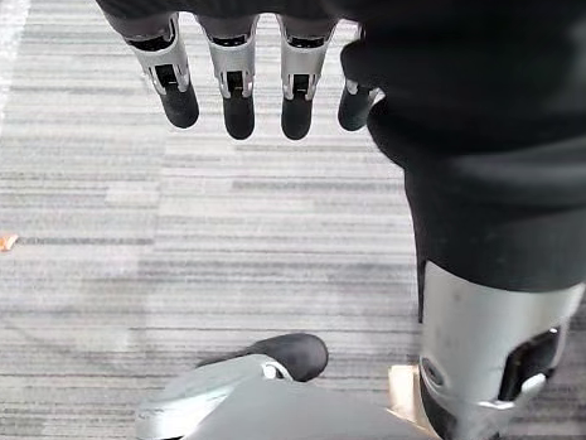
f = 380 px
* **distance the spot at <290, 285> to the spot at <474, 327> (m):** 0.485
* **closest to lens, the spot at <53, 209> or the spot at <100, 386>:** spot at <100, 386>
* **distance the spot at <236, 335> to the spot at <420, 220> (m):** 0.498
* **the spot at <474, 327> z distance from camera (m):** 0.085
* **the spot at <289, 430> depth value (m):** 0.180
